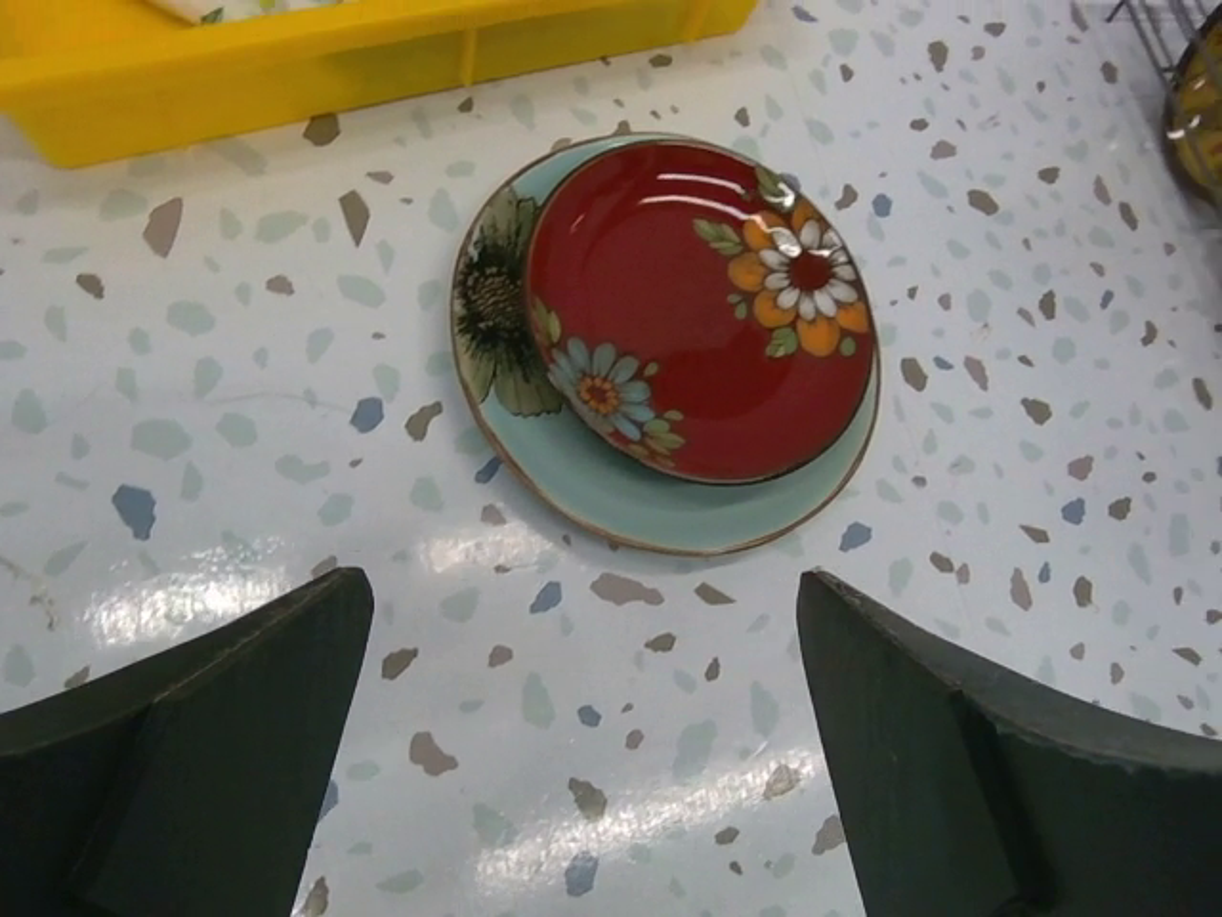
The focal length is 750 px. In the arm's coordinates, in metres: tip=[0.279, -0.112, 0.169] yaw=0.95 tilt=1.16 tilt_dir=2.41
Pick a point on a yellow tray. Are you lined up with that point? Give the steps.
Yellow tray: pixel (104, 77)
Spot straight below the gripper: (499, 643)
Error right in the picture: about -0.147 m
Error up in the picture: about 0.179 m
Picture right, in the arm's axes = (cos(yaw), sin(yaw)) = (cos(0.95), sin(0.95)) = (0.582, 0.813)
Picture up, in the arm's axes = (-sin(yaw), cos(yaw)) = (-0.813, 0.582)
Move = error right * picture right + error up * picture up = -0.147 * (0.582, 0.813) + 0.179 * (-0.813, 0.582) = (-0.231, -0.015) m
New position = tip + move = (0.279, -0.112) + (-0.231, -0.015) = (0.048, -0.127) m
Length of the move = sqrt((-0.231)^2 + (-0.015)^2) = 0.231 m
Lined up (within 0.02 m)? 0.231 >= 0.02, so no
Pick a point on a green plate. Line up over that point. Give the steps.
Green plate: pixel (631, 505)
Spot straight below the gripper: (499, 643)
Error right in the picture: about 0.048 m
Error up in the picture: about 0.054 m
Picture right, in the arm's axes = (cos(yaw), sin(yaw)) = (cos(0.95), sin(0.95)) = (0.582, 0.813)
Picture up, in the arm's axes = (-sin(yaw), cos(yaw)) = (-0.813, 0.582)
Move = error right * picture right + error up * picture up = 0.048 * (0.582, 0.813) + 0.054 * (-0.813, 0.582) = (-0.016, 0.070) m
New position = tip + move = (0.279, -0.112) + (-0.016, 0.070) = (0.263, -0.042) m
Length of the move = sqrt((-0.016)^2 + 0.070^2) = 0.072 m
Lined up before the move (within 0.02 m)? 0.072 >= 0.02, so no
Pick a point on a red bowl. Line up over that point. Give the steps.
Red bowl: pixel (701, 325)
Spot straight below the gripper: (499, 643)
Error right in the picture: about 0.078 m
Error up in the picture: about 0.133 m
Picture right, in the arm's axes = (cos(yaw), sin(yaw)) = (cos(0.95), sin(0.95)) = (0.582, 0.813)
Picture up, in the arm's axes = (-sin(yaw), cos(yaw)) = (-0.813, 0.582)
Move = error right * picture right + error up * picture up = 0.078 * (0.582, 0.813) + 0.133 * (-0.813, 0.582) = (-0.063, 0.141) m
New position = tip + move = (0.279, -0.112) + (-0.063, 0.141) = (0.216, 0.029) m
Length of the move = sqrt((-0.063)^2 + 0.141^2) = 0.154 m
Lined up before the move (within 0.02 m)? 0.154 >= 0.02, so no
